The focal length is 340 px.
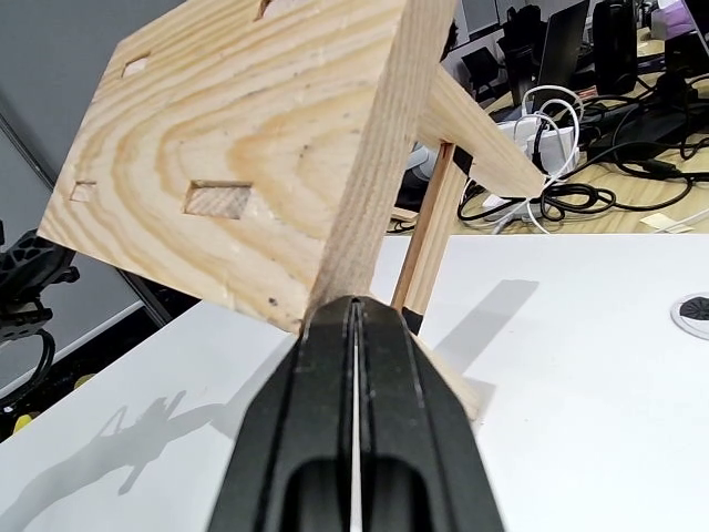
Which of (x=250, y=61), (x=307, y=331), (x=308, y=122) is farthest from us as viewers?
(x=250, y=61)

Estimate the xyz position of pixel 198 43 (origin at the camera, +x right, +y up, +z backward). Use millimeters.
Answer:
(-74, 115, -160)

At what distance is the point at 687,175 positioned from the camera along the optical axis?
0.41 meters

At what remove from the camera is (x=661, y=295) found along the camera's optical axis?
0.923 ft

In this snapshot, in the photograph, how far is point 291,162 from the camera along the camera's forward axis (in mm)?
110

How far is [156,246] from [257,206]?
0.184 ft

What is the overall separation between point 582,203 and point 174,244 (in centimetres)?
49.6

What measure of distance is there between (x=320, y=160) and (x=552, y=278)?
328 millimetres

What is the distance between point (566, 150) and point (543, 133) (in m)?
0.04

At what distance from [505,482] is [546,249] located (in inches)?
10.68

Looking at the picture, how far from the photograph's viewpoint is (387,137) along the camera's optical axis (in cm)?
11.0

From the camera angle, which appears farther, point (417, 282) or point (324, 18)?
point (417, 282)

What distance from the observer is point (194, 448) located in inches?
14.18

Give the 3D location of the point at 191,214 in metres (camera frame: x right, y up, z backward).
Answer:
(-0.063, 0.028, -0.130)

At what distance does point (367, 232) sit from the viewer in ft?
0.37

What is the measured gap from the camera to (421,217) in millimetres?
182

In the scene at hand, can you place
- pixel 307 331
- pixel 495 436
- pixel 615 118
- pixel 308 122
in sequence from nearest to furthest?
pixel 307 331, pixel 308 122, pixel 495 436, pixel 615 118

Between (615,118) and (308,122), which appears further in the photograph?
(615,118)

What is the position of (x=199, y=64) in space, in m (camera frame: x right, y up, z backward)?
(-0.070, 0.101, -0.154)

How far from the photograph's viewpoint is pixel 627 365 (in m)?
0.25

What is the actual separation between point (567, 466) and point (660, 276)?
0.20m

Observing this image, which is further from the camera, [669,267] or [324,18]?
[669,267]

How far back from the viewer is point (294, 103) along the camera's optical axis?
0.12 meters
